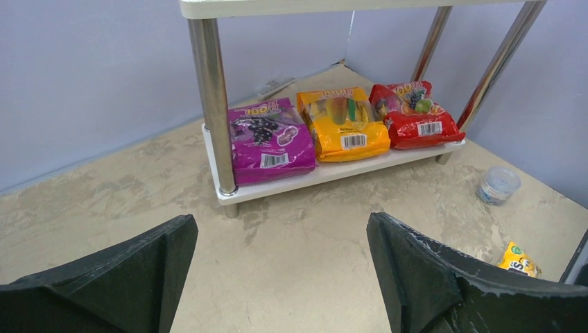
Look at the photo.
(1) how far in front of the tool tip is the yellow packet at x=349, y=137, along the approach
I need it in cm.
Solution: ~29.1 cm
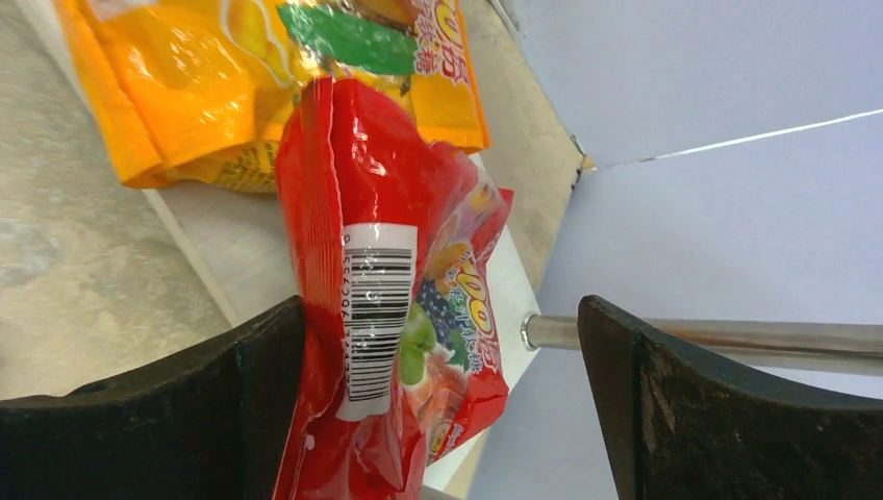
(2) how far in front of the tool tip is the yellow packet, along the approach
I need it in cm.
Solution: ~5.0 cm
